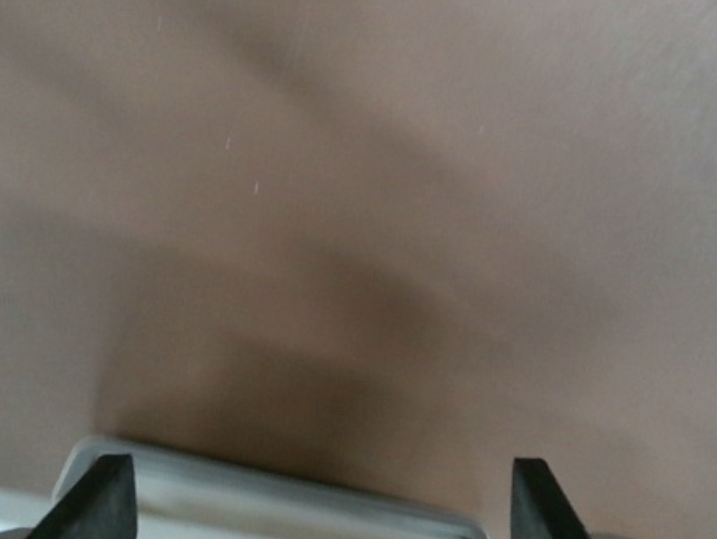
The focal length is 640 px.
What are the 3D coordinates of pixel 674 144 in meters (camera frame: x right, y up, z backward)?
(0.142, 0.056, -0.282)

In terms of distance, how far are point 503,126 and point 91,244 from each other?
8.57 inches

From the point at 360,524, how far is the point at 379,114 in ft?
0.938

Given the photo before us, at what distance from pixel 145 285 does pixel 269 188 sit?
96 mm

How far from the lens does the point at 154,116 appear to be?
29.1cm

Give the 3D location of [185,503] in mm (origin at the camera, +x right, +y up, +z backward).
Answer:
(-112, -152, -419)

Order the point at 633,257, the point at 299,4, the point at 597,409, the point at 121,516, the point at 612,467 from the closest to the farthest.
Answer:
the point at 121,516 < the point at 299,4 < the point at 633,257 < the point at 597,409 < the point at 612,467

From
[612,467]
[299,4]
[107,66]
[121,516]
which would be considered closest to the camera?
[121,516]

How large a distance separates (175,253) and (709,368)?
0.990ft

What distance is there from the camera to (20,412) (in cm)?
41.9

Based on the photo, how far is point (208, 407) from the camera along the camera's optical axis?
1.328ft

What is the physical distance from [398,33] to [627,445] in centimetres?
29.3

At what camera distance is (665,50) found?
25.9 cm

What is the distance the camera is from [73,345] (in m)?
0.380

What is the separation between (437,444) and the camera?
41.0 centimetres

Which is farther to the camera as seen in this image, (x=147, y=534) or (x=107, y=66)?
(x=147, y=534)

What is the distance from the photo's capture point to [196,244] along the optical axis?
0.331 metres

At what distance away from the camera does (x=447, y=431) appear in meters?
0.403

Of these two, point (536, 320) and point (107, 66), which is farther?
point (536, 320)

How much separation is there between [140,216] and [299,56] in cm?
11.9

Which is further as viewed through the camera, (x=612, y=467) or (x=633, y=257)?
(x=612, y=467)

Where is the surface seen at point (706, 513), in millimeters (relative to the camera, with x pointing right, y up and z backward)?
(238, -167, -436)

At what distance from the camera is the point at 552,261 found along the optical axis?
1.060 ft
